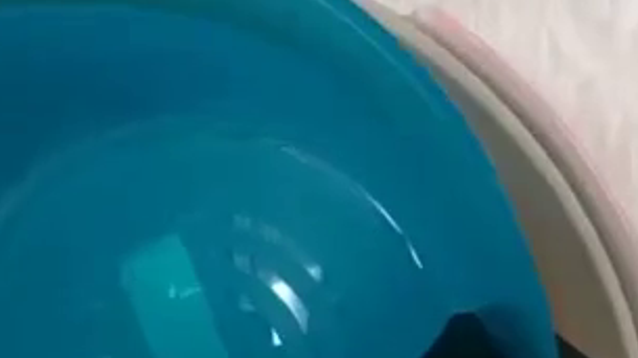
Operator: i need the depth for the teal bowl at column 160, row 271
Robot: 12.2 centimeters
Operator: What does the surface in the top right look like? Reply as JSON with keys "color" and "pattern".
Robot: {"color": "whitish pink", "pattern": "faint mottled streaks"}
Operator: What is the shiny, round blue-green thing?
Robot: It is a glossy bowl.
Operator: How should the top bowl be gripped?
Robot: Pinch it by the rim.
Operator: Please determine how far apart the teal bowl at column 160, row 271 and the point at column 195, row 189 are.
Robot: 1.5 centimeters
